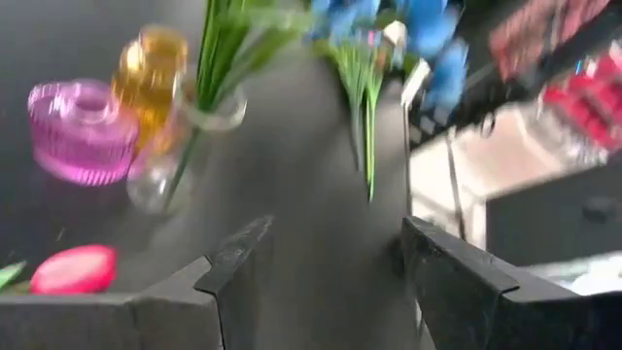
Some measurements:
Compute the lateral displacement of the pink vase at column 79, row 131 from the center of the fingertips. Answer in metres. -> 0.176 m to the left.
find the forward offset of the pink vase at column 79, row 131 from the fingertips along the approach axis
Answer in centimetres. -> 12.1 cm.
